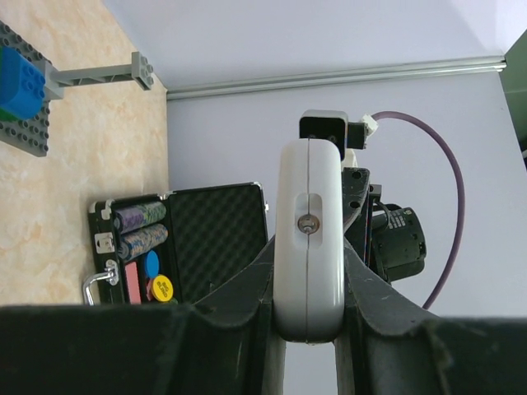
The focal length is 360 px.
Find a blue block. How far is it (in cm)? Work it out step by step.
Location: (22, 81)
Edges: (18, 118), (24, 58)
Apparent size = √((24 − 18)² + (118 − 58)²) = 60 px
True size ≈ 6.0 cm
Distance from the camera = focal length × true size / apparent size = 360 × 6.0 / 60 = 36.0 cm
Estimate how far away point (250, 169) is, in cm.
93.9
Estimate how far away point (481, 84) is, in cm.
100.5
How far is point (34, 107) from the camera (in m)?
0.361
